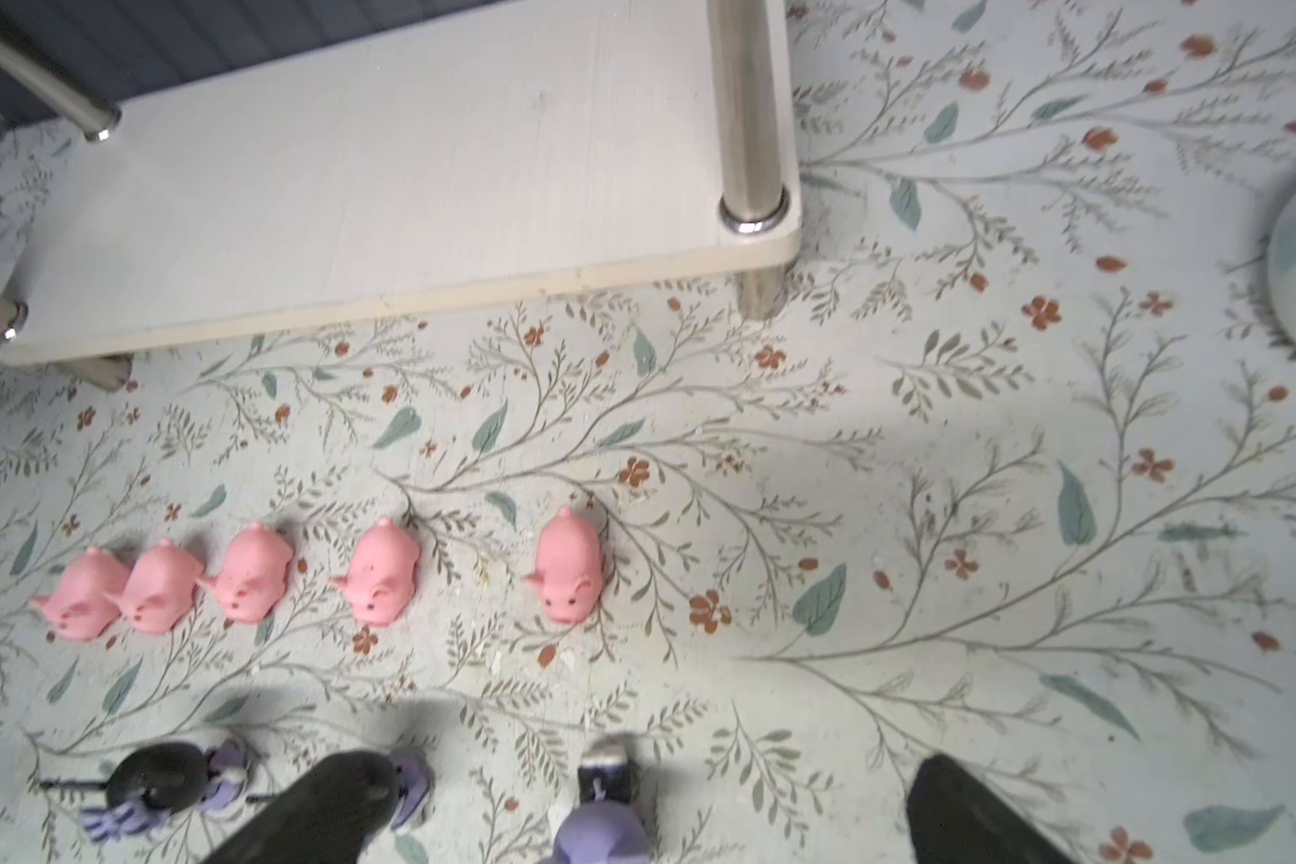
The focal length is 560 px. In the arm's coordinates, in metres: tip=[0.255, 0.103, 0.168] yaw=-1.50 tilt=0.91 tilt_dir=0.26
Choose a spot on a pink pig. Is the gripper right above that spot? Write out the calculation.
Pink pig: pixel (77, 608)
Spot straight below the gripper: (722, 754)
Error right in the picture ≈ -0.355 m
Error up in the picture ≈ 0.068 m
Picture right, in the arm's axes = (cos(yaw), sin(yaw)) = (cos(-1.50), sin(-1.50)) = (0.071, -0.997)
Picture up, in the arm's axes = (-sin(yaw), cos(yaw)) = (0.997, 0.071)
Move = error right · picture right + error up · picture up = -0.355 · (0.071, -0.997) + 0.068 · (0.997, 0.071) = (0.043, 0.359) m
New position = tip + move = (0.255, 0.103) + (0.043, 0.359) = (0.298, 0.462) m
Distance to move = √(0.043² + 0.359²) = 0.362 m
Lined up (within 0.02 m)? 0.362 ≥ 0.02, so no
